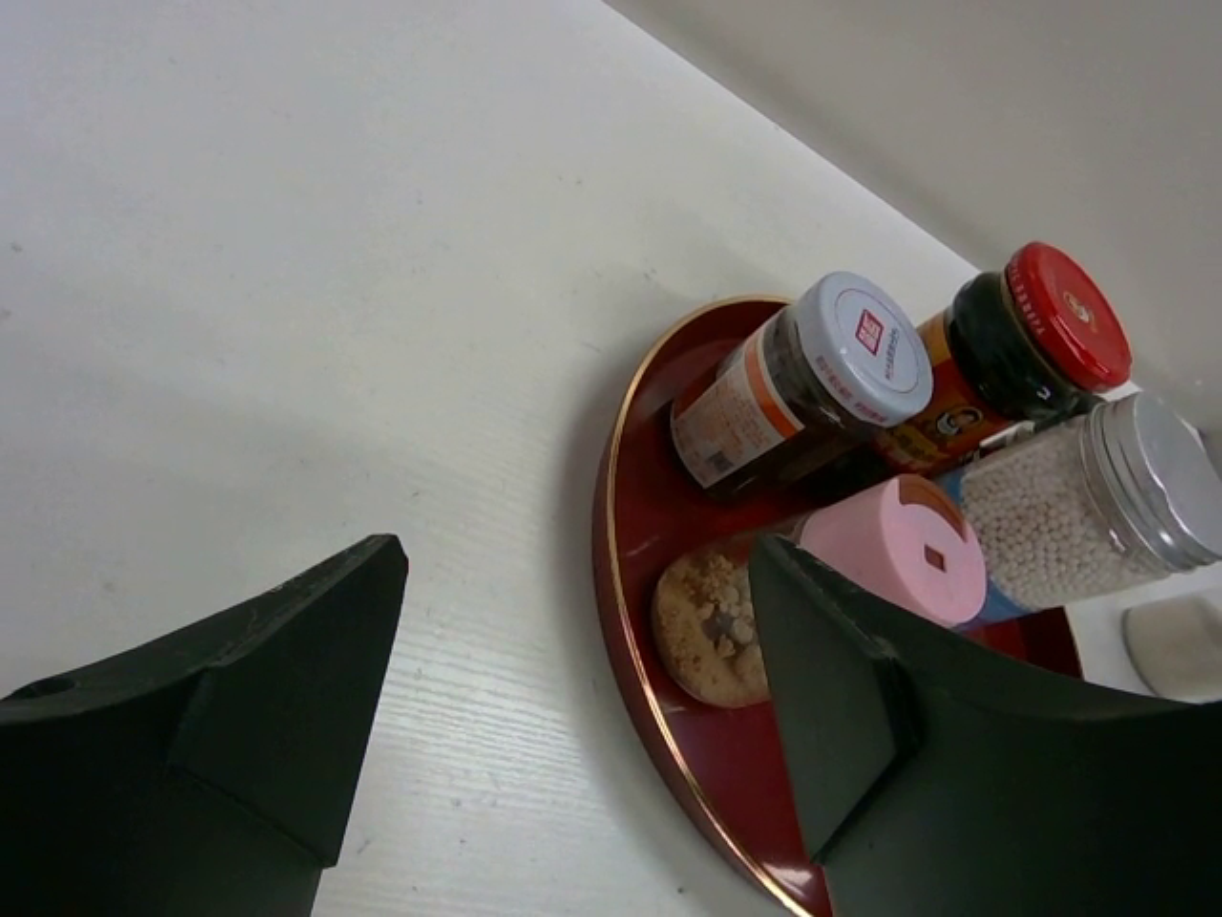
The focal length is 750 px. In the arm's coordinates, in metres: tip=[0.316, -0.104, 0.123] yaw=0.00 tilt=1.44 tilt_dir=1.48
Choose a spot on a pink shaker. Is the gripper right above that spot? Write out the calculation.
Pink shaker: pixel (898, 535)
Going straight down, the gripper lands at: (388, 678)
Error right in the image ≈ 0.106 m
Error up in the image ≈ 0.029 m
Image right, in the arm's axes = (cos(yaw), sin(yaw)) = (cos(0.00), sin(0.00)) = (1.000, 0.000)
Image up, in the arm's axes = (-sin(yaw), cos(yaw)) = (0.000, 1.000)
Move = error right · image right + error up · image up = 0.106 · (1.000, 0.000) + 0.029 · (0.000, 1.000) = (0.106, 0.029) m
New position = tip + move = (0.316, -0.104) + (0.106, 0.029) = (0.422, -0.075) m
Length of the move = √(0.106² + 0.029²) = 0.110 m
Lined up (within 0.02 m)? 0.110 ≥ 0.02, so no
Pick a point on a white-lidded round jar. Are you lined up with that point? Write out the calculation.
White-lidded round jar: pixel (1104, 505)
Going straight down, the gripper lands at: (388, 678)
Error right in the image ≈ 0.172 m
Error up in the image ≈ 0.044 m
Image right, in the arm's axes = (cos(yaw), sin(yaw)) = (cos(0.00), sin(0.00)) = (1.000, 0.000)
Image up, in the arm's axes = (-sin(yaw), cos(yaw)) = (0.000, 1.000)
Move = error right · image right + error up · image up = 0.172 · (1.000, 0.000) + 0.044 · (0.000, 1.000) = (0.172, 0.044) m
New position = tip + move = (0.316, -0.104) + (0.172, 0.044) = (0.488, -0.060) m
Length of the move = √(0.172² + 0.044²) = 0.178 m
Lined up (within 0.02 m)? 0.178 ≥ 0.02, so no
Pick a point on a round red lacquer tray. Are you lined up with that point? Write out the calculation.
Round red lacquer tray: pixel (715, 755)
Going straight down, the gripper lands at: (388, 678)
Error right in the image ≈ 0.125 m
Error up in the image ≈ -0.013 m
Image right, in the arm's axes = (cos(yaw), sin(yaw)) = (cos(0.00), sin(0.00)) = (1.000, 0.000)
Image up, in the arm's axes = (-sin(yaw), cos(yaw)) = (0.000, 1.000)
Move = error right · image right + error up · image up = 0.125 · (1.000, 0.000) + (-0.013) · (0.000, 1.000) = (0.125, -0.013) m
New position = tip + move = (0.316, -0.104) + (0.125, -0.013) = (0.441, -0.117) m
Length of the move = √(0.125² + (-0.013)²) = 0.126 m
Lined up (within 0.02 m)? 0.126 ≥ 0.02, so no
